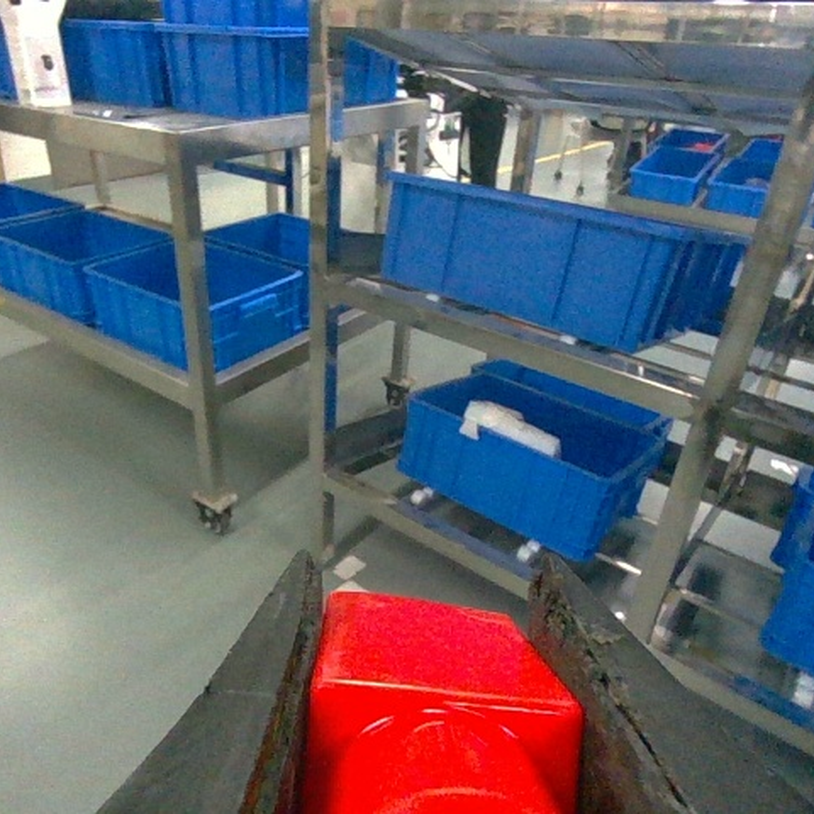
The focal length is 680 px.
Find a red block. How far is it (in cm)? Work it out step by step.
Pixel: (445, 706)
Edges: (311, 700), (581, 722)
Size in the image = sqrt((581 - 311)^2 + (722 - 700)^2) = 271 px
True size: about 3.1 cm
Depth = focal length * true size / size in the image = 680 * 3.1 / 271 = 7.8 cm
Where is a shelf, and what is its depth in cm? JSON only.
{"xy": [757, 289], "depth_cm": 76.7}
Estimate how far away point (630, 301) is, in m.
0.925
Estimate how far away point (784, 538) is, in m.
1.300
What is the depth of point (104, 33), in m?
1.523
